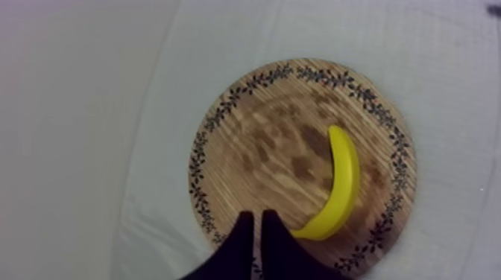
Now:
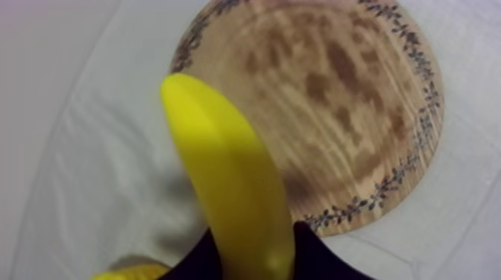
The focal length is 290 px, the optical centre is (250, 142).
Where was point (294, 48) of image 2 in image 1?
[276, 141]
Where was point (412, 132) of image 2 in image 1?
[390, 178]
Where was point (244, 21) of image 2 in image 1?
[232, 130]
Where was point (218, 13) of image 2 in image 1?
[211, 129]
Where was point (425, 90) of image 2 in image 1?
[391, 137]
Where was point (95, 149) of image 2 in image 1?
[150, 253]
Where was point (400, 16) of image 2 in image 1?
[353, 79]
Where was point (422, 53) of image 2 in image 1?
[380, 105]
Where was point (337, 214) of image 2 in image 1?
[345, 264]
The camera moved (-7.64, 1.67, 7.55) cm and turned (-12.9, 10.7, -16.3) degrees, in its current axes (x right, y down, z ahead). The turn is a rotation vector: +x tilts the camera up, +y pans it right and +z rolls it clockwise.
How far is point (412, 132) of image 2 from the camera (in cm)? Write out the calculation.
Same point in image 1: (390, 178)
Lens distortion: too large to triangulate
Estimated depth ≈ 28.1 cm
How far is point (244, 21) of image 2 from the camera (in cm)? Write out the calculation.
Same point in image 1: (232, 130)
Lens distortion: too large to triangulate
Estimated depth ≈ 31.7 cm
